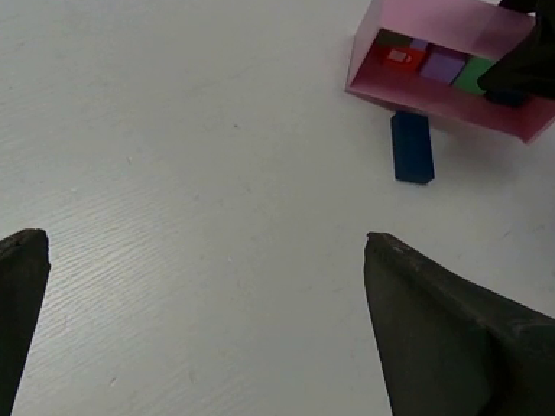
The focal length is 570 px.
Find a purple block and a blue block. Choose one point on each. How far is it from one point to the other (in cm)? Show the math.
Purple block: pixel (444, 62), depth ≈ 46.5 cm
Blue block: pixel (412, 149), depth ≈ 46.9 cm
Offset in the image plane ≈ 7.6 cm
Depth offset = 46.9 - 46.5 = 0.4 cm
Distance = √(offset in the image plane² + depth offset²) = √(7.6² + 0.4²) = 7.6 cm
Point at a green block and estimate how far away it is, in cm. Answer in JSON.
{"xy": [467, 81], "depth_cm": 47.3}
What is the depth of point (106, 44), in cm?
43.4
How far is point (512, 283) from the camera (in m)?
0.463
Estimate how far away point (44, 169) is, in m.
0.380
